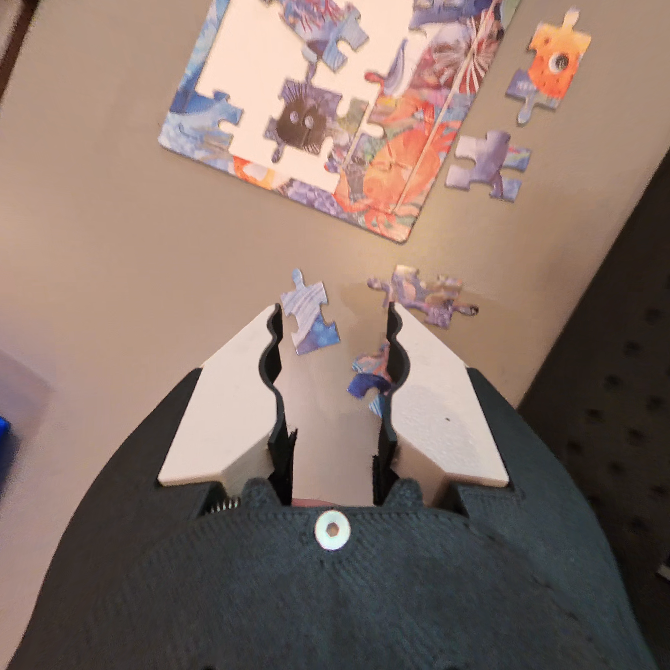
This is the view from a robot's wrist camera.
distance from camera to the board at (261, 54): 21.5 cm.
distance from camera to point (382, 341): 20.0 cm.
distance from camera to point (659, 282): 15.7 cm.
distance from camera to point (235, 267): 21.9 cm.
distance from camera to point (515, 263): 18.6 cm.
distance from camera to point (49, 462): 24.7 cm.
